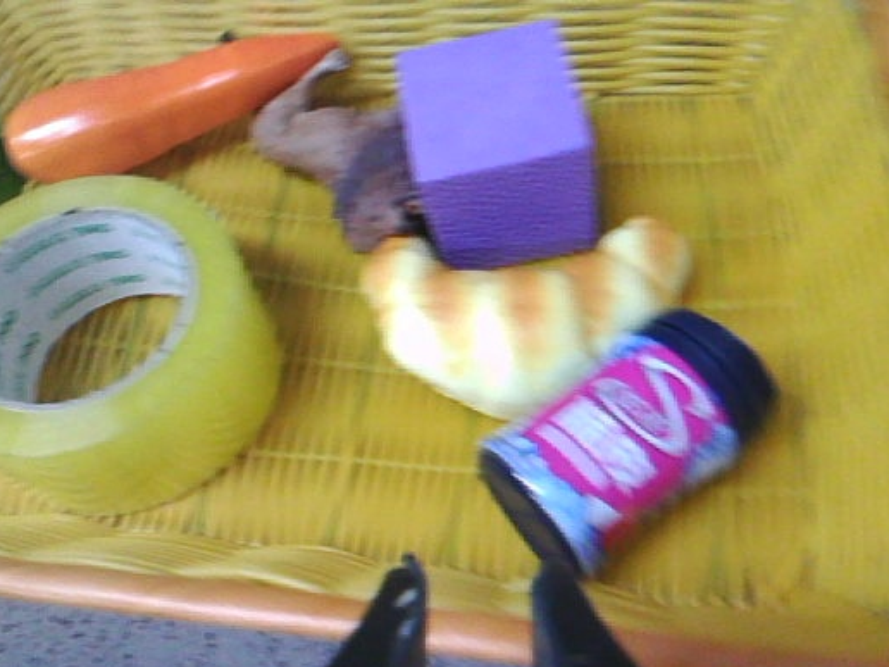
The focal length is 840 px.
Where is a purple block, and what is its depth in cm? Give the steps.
Position in the image: (500, 138)
Edge pixels: (412, 167), (589, 129)
Apparent size = sqrt((589 - 412)^2 + (167 - 129)^2) = 181 px
Actual size ≈ 6.0 cm
Distance = focal length * actual size / apparent size = 840 * 6.0 / 181 = 27.8 cm
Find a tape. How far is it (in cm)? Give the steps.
Position in the image: (71, 249)
Edge pixels: (9, 202), (167, 498)
Apparent size = sqrt((167 - 9)^2 + (498 - 202)^2) = 336 px
Actual size ≈ 12.3 cm
Distance = focal length * actual size / apparent size = 840 * 12.3 / 336 = 30.8 cm
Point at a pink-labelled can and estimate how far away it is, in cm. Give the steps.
Position in the image: (667, 409)
Edge pixels: (516, 525), (748, 349)
Apparent size = sqrt((748 - 516)^2 + (525 - 349)^2) = 291 px
Actual size ≈ 8.4 cm
Distance = focal length * actual size / apparent size = 840 * 8.4 / 291 = 24.2 cm
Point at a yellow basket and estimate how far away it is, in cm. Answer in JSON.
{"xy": [839, 573], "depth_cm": 24.2}
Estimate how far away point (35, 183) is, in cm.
36.8
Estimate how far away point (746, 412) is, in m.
0.24
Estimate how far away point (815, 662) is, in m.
0.18
